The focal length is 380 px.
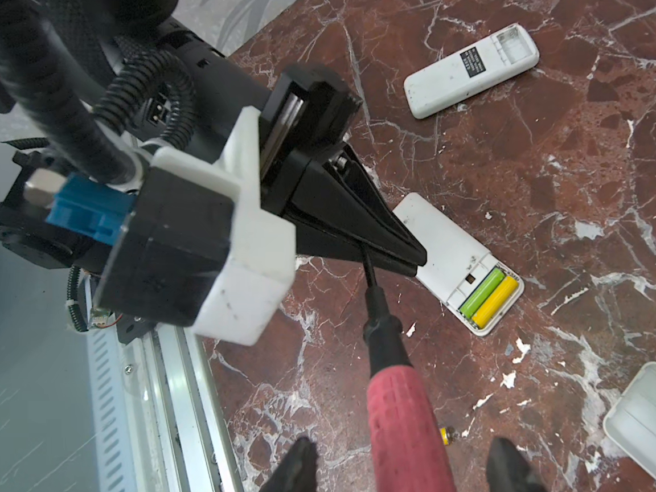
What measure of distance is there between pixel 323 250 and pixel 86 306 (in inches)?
17.30

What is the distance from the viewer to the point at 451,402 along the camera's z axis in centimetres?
27.5

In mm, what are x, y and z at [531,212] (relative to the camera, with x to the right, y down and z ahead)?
(170, -26, 297)

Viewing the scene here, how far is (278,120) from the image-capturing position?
6.90 inches

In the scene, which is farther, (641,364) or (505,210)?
(505,210)

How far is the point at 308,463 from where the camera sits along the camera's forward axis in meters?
0.088

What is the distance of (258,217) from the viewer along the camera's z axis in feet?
0.417

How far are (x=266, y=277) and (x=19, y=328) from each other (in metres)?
0.600

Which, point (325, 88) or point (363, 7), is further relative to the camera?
point (363, 7)

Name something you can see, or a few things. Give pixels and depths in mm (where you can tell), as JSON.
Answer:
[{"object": "screwdriver", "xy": [397, 399]}, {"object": "remote", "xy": [441, 240], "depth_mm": 310}]

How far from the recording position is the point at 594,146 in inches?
11.43

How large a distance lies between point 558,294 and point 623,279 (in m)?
0.045

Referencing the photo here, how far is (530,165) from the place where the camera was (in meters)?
0.313

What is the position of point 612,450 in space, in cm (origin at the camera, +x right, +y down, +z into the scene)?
(17.7, 12.0, 21.6)

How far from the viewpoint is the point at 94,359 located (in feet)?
1.583

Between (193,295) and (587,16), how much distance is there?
436mm

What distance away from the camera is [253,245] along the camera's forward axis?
0.383 feet
